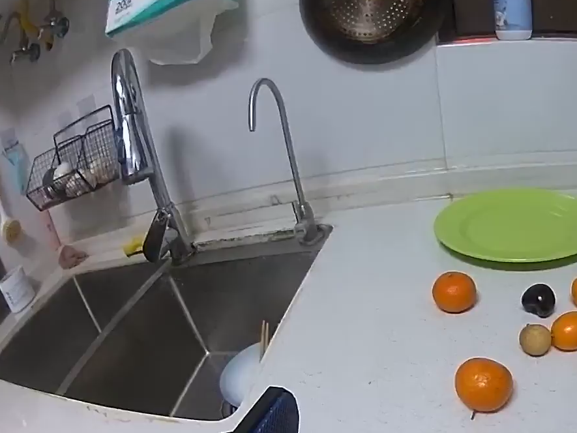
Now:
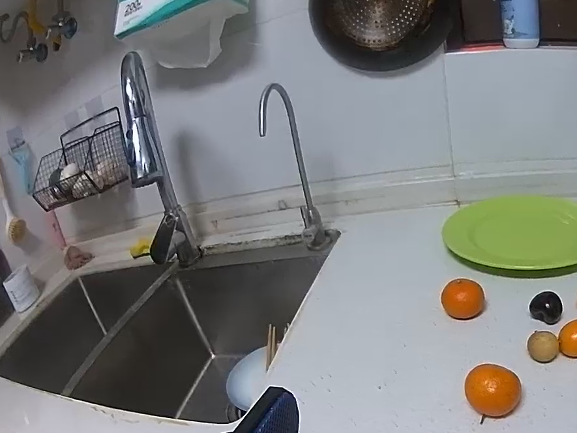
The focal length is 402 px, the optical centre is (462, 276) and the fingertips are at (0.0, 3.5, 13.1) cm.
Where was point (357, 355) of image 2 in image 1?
[347, 350]
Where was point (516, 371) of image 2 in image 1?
[508, 365]
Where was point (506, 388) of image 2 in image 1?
[497, 382]
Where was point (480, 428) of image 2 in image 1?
[470, 423]
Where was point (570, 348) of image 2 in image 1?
[563, 341]
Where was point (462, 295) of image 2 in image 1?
[453, 289]
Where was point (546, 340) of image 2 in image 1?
[538, 334]
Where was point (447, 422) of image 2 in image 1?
[437, 418]
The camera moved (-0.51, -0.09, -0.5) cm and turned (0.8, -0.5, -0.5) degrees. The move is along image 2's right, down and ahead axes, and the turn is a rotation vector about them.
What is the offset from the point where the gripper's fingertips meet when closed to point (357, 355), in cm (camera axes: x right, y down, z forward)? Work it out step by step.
Match in image 1: (347, 350)
Lens distortion: small
Corrected for the turn = (347, 350) rotated by (-0.8, 0.5, 0.5) degrees = (350, 355)
Parallax in x = 350 - 357 = -7 px, too small to triangulate
Depth by eye ~ 34.9 cm
Right of the camera ~ -9.5 cm
Down from the camera ~ 7.1 cm
Offset = (right, down, depth) - fingertips = (-9.5, 7.1, 34.9) - (0.0, 3.5, 13.1) = (-9.5, 3.6, 21.8) cm
Between the fingers? no
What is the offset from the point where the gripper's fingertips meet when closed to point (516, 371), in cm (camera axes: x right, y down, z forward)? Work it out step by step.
Match in image 1: (508, 365)
Lens distortion: small
Corrected for the turn = (508, 365) rotated by (-0.8, 0.5, 0.5) degrees = (511, 371)
Parallax in x = 511 - 516 = -5 px, too small to triangulate
Depth by eye ~ 31.8 cm
Right of the camera ~ 4.4 cm
Down from the camera ~ 7.7 cm
Offset = (right, down, depth) - fingertips = (4.4, 7.7, 31.8) - (0.0, 3.5, 13.1) = (4.4, 4.2, 18.7) cm
Between the fingers? no
